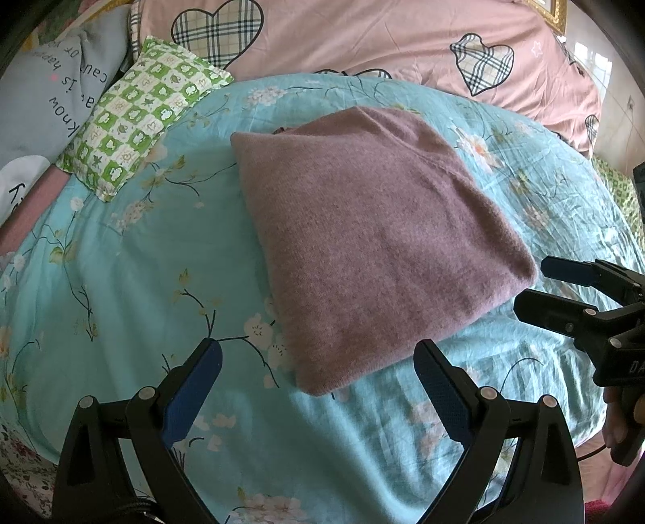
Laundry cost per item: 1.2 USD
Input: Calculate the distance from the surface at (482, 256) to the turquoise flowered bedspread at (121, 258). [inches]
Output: 15.4in or so.
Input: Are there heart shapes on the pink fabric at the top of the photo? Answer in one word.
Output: Yes
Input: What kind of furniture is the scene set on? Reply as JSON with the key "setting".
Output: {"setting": "bed"}
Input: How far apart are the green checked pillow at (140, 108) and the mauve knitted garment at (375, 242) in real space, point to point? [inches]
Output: About 19.3in.
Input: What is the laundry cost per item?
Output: 1.2 USD per item
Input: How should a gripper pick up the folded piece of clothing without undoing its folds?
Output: Support it from beneath on both sides and lift it slowly, keeping it level.
